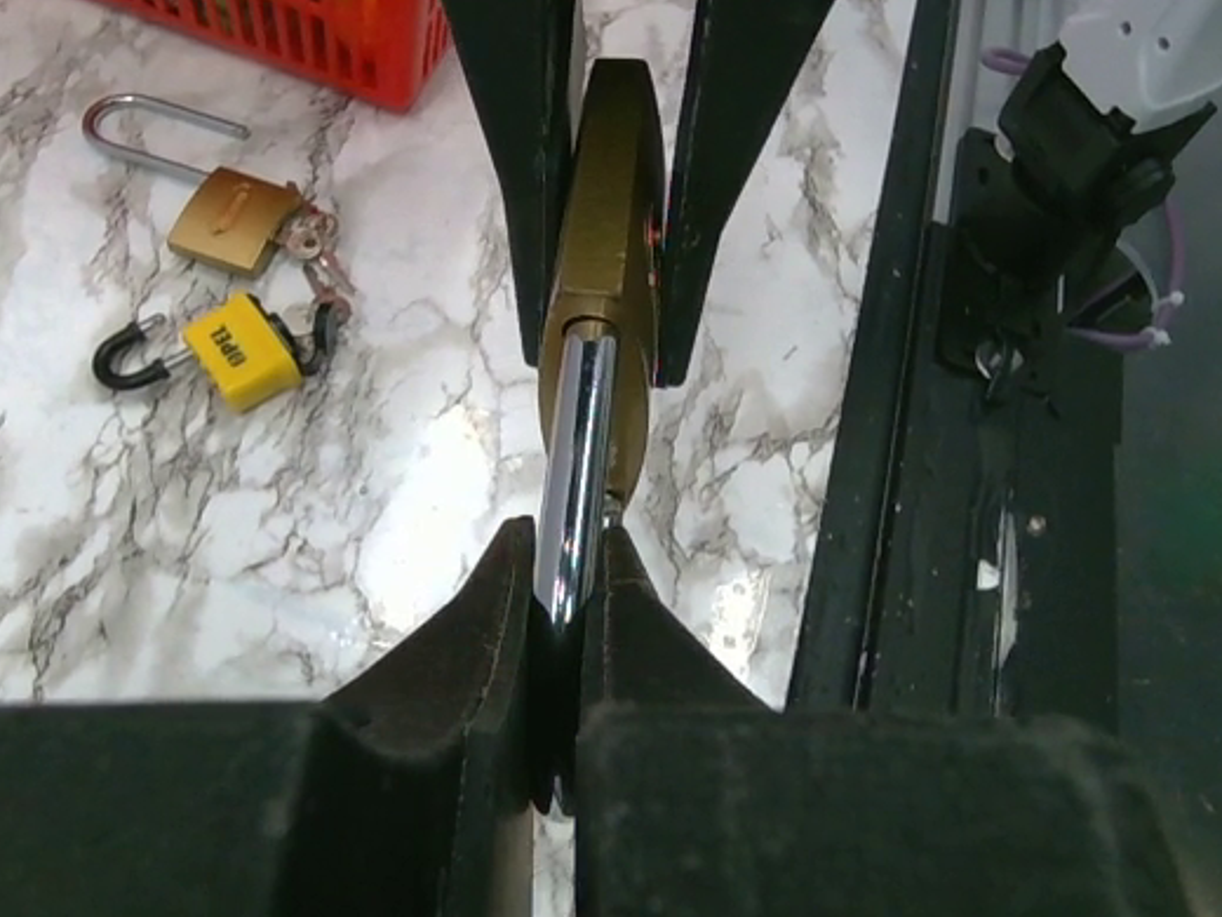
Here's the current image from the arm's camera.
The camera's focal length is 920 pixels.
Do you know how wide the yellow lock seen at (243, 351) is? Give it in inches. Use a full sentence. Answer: To fit around the yellow lock seen at (243, 351), the fingers should spread 1.4 in.
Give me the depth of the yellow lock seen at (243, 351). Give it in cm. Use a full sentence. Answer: Along the camera's viewing axis, the yellow lock seen at (243, 351) is 41.7 cm out.
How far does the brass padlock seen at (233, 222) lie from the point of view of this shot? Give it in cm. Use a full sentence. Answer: From the lens, the brass padlock seen at (233, 222) is about 46.3 cm away.
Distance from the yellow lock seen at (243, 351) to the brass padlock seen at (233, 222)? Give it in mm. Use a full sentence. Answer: distance from the brass padlock seen at (233, 222) to the yellow lock seen at (243, 351) is roughly 86 mm
